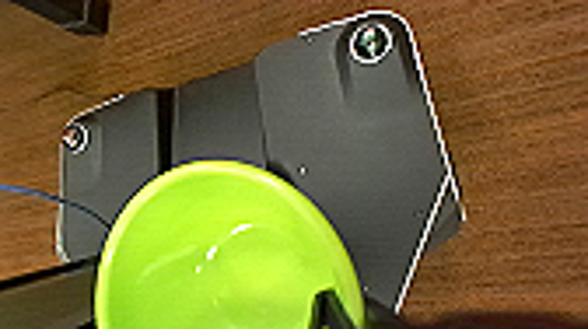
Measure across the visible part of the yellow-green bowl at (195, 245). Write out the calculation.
Physical span: about 10.5 cm
Edges: (106, 245), (341, 245)
Span in the image = 341 - 106 = 235 px
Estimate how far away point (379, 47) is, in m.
0.419
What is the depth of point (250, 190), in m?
0.155
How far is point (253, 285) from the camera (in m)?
0.161
